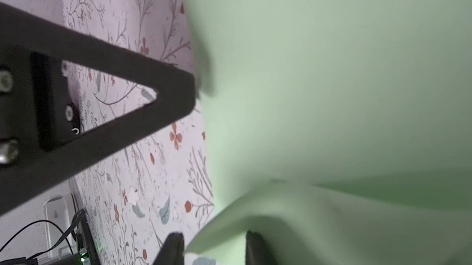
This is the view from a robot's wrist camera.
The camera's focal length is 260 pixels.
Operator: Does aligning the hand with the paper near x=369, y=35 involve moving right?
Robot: Yes.
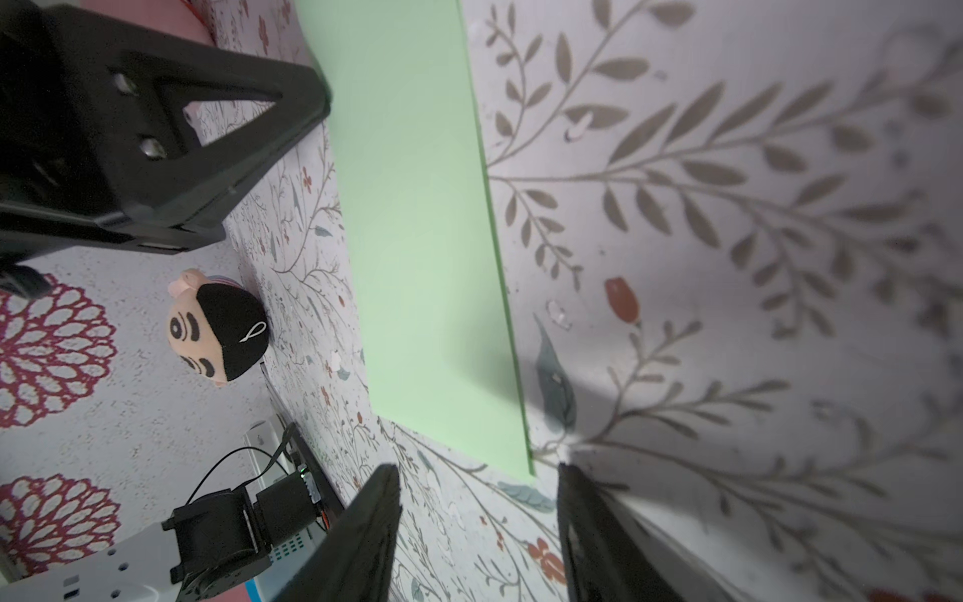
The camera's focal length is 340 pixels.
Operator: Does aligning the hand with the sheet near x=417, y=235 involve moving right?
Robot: No.
